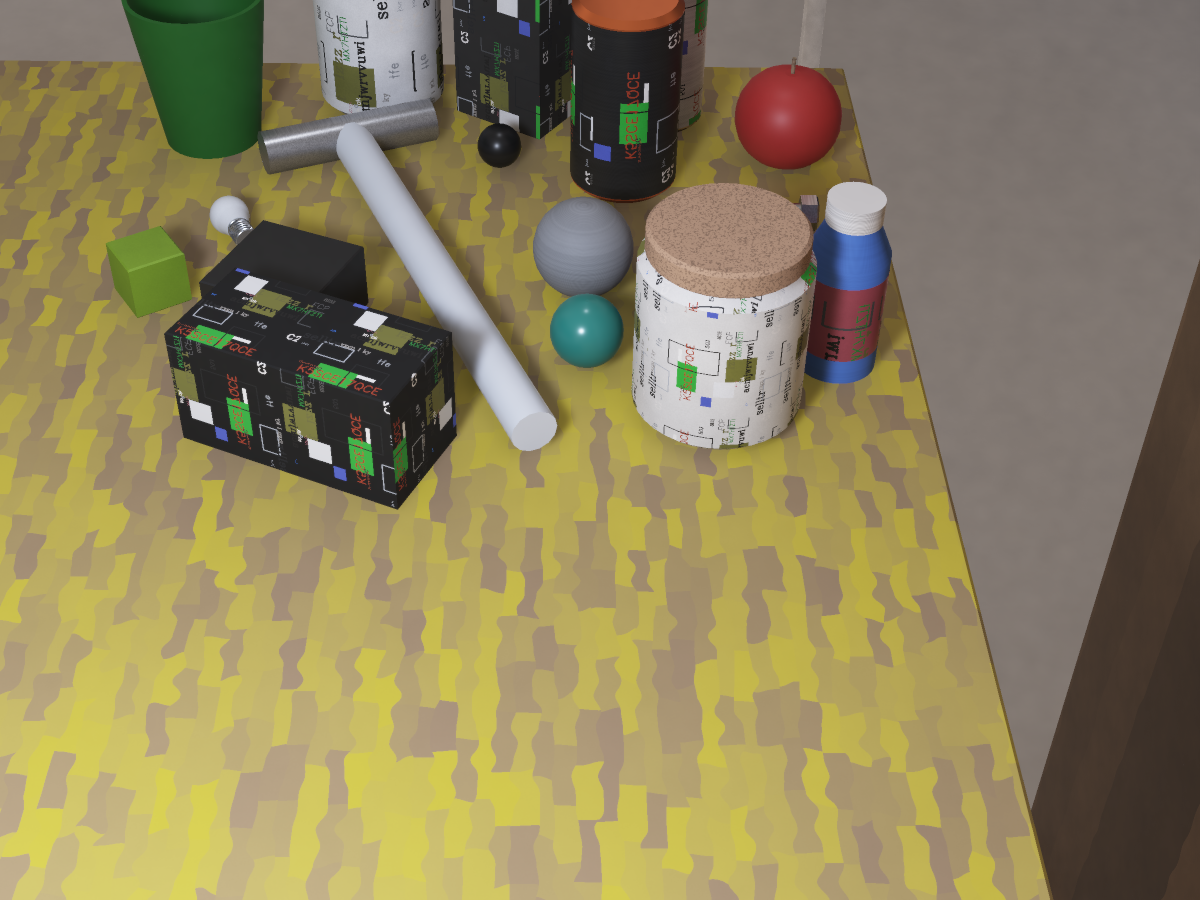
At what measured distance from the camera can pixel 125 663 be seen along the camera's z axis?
753 millimetres

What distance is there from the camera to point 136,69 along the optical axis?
45.42 inches

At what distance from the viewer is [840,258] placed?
86.3cm

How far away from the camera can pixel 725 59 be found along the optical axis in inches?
119.56

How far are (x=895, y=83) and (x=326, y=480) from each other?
2.337 meters

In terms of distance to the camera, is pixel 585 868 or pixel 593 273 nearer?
pixel 585 868

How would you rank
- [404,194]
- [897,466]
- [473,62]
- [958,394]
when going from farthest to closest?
1. [958,394]
2. [473,62]
3. [404,194]
4. [897,466]

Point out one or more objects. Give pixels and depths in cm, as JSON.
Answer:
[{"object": "hammer", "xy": [418, 247], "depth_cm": 95.8}]

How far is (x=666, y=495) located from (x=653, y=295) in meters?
0.100

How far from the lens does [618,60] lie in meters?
0.973

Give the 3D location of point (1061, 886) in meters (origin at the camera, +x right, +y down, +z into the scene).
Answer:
(0.449, 0.425, 1.649)

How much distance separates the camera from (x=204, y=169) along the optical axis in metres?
1.061

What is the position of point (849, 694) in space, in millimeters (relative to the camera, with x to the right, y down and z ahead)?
(110, 108, 748)

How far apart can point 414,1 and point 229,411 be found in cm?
34.7

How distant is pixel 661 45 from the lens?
3.191 feet

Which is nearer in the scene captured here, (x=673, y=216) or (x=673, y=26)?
(x=673, y=216)

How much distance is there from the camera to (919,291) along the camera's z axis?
8.250ft

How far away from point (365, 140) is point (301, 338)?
0.851 feet
